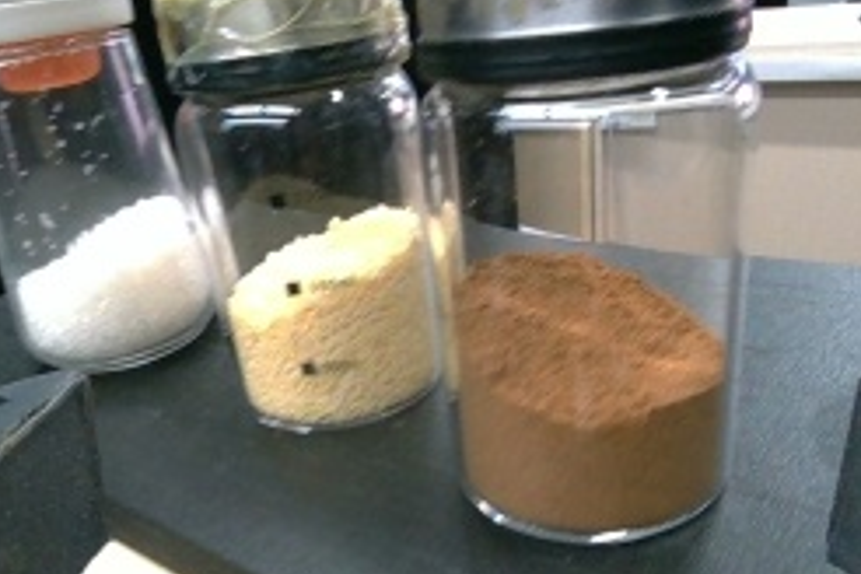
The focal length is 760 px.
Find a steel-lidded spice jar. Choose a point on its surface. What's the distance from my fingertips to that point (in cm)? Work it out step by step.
Where the fingertips would meet: at (450, 388), depth: about 11.2 cm
Steel-lidded spice jar: at (589, 106), depth: about 11.4 cm
Ahead = object depth - fingertip depth = 11.4 - 11.2 = 0.2 cm
Right of the fingertips: about 2.1 cm
Down from the fingertips: about -4.2 cm
Distance = sqrt(ahead^2 + right^2 + down^2) = sqrt(0.2^2 + 2.1^2 + (-4.2)^2) = 4.7 cm
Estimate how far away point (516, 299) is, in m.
0.131
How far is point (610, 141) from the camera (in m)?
0.116
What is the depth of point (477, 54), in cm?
11.6
